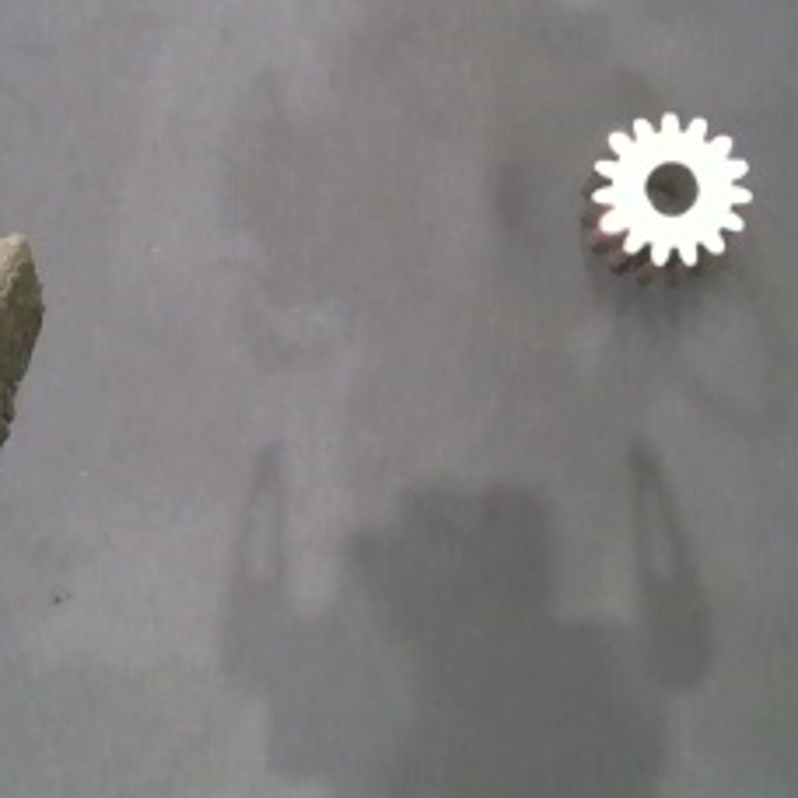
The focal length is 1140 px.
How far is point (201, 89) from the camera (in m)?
0.335
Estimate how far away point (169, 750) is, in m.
0.313
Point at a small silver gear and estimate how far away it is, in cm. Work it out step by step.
Location: (663, 204)
Edges: (662, 270), (681, 120)
Apparent size = √((681 - 662)² + (270 - 120)²) = 151 px
Physical size ≈ 4.0 cm
Depth = focal length · physical size / apparent size = 1140 · 4.0 / 151 = 30.2 cm
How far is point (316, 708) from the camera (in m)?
0.313
